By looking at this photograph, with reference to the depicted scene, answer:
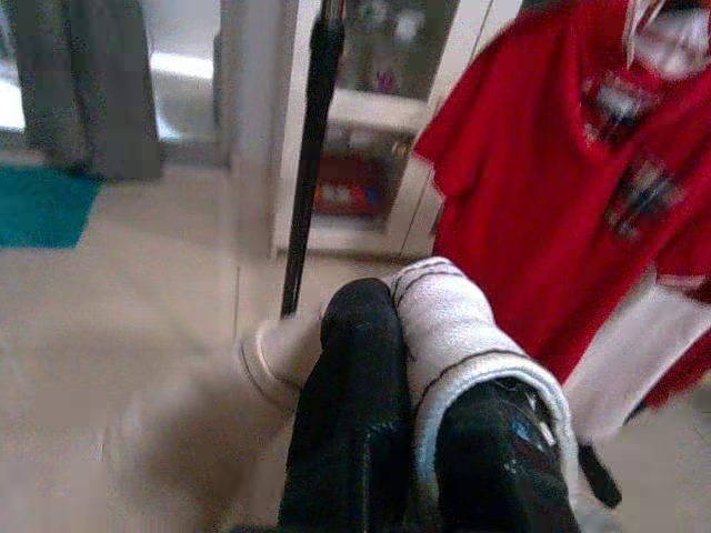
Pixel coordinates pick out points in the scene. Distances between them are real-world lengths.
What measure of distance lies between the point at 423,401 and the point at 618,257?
1.973 ft

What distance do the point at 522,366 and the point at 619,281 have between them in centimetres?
60.1

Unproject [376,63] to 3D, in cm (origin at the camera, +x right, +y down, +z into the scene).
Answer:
(3.5, -45.5, 100.5)

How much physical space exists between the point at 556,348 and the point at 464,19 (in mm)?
658

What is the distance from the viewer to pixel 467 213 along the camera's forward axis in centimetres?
66.5

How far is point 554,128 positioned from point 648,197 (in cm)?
13.3

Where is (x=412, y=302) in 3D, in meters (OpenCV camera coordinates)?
(0.010, 0.007, 0.086)

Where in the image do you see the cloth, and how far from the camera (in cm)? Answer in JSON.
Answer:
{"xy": [446, 323], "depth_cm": 7.4}

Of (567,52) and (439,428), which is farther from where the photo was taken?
(567,52)

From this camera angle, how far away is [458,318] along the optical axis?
0.075 metres

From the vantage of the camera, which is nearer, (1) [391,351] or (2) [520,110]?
(1) [391,351]

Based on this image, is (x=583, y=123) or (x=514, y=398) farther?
(x=583, y=123)

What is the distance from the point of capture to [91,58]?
1.011m

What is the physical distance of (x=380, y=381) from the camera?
6.2 cm

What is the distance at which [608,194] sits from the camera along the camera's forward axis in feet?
1.779

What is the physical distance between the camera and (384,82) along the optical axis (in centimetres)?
103.8

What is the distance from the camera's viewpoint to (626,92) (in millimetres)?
503

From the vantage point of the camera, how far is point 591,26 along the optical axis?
480 millimetres
